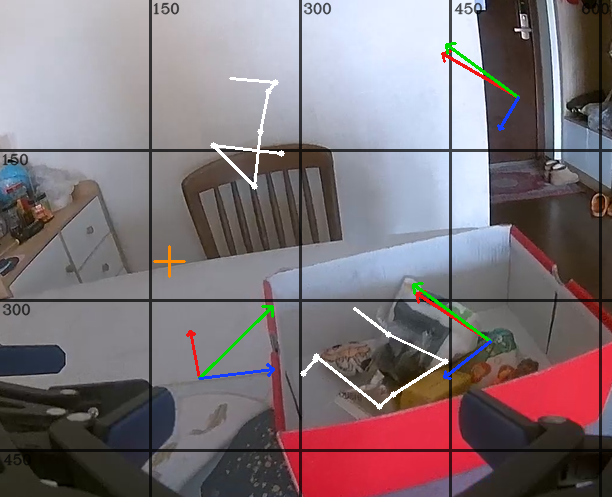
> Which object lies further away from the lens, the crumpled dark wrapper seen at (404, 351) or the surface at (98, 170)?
The surface at (98, 170).
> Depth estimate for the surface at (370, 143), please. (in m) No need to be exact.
About 1.3m.
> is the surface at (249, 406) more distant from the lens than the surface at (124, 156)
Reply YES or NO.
NO.
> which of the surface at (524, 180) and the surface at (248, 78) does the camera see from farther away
The surface at (524, 180).
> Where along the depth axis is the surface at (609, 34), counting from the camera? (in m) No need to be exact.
About 2.2m.
